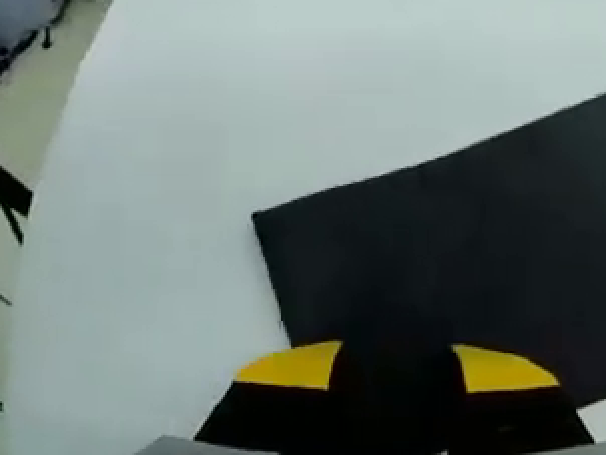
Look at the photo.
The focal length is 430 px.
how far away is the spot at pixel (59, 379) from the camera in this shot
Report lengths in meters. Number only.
0.153
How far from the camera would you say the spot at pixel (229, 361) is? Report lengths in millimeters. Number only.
145
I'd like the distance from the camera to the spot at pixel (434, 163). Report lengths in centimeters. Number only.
15.7
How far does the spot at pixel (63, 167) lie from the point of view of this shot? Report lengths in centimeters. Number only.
19.4
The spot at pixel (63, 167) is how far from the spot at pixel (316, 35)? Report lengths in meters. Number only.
0.147
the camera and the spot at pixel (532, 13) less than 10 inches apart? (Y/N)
Y
